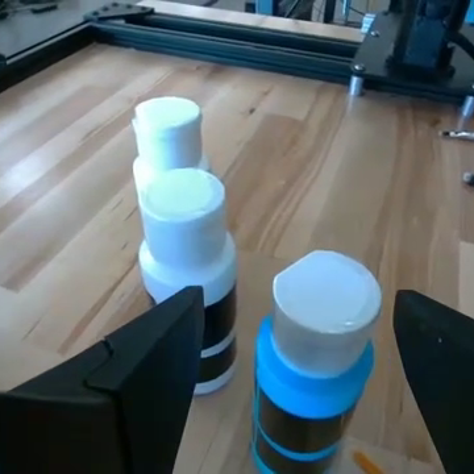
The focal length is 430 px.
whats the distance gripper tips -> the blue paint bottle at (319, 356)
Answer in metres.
0.01 m

